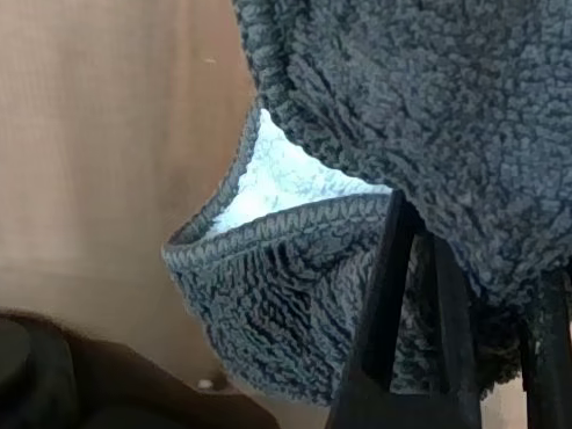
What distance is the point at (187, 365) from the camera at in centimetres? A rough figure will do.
about 54 cm
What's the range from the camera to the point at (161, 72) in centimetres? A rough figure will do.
about 45 cm
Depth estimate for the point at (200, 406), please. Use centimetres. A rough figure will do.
about 55 cm
